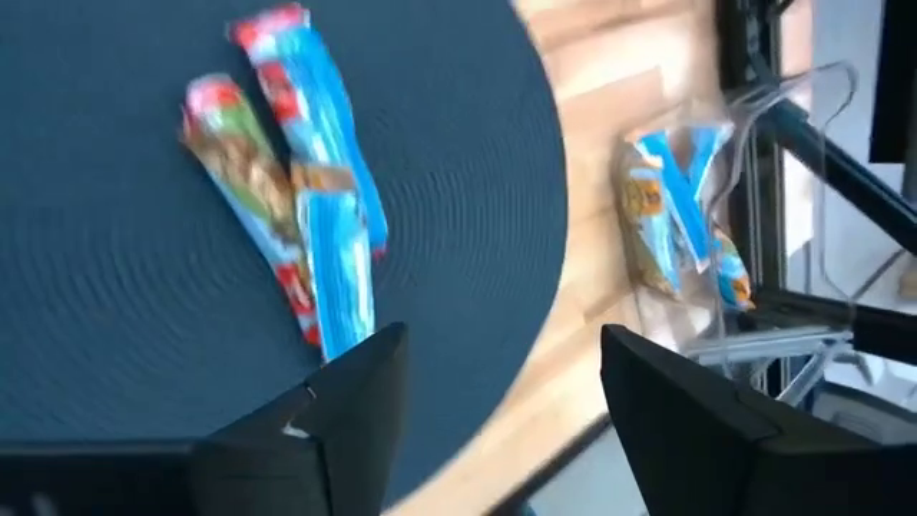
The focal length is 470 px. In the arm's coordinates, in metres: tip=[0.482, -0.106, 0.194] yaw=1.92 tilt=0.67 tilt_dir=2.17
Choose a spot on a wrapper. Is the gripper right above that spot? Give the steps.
Wrapper: at (224, 138)
Going straight down, the gripper lands at: (304, 258)
Error right in the picture ≈ -0.028 m
Error up in the picture ≈ 0.055 m
Picture right, in the arm's axes = (cos(yaw), sin(yaw)) = (cos(1.92), sin(1.92)) = (-0.342, 0.940)
Picture up, in the arm's axes = (-sin(yaw), cos(yaw)) = (-0.940, -0.342)
Move = error right · picture right + error up · picture up = -0.028 · (-0.342, 0.940) + 0.055 · (-0.940, -0.342) = (-0.042, -0.045) m
New position = tip + move = (0.482, -0.106) + (-0.042, -0.045) = (0.440, -0.151) m
Distance to move = √((-0.042)² + (-0.045)²) = 0.062 m
Lined up (within 0.02 m)? 0.062 ≥ 0.02, so no
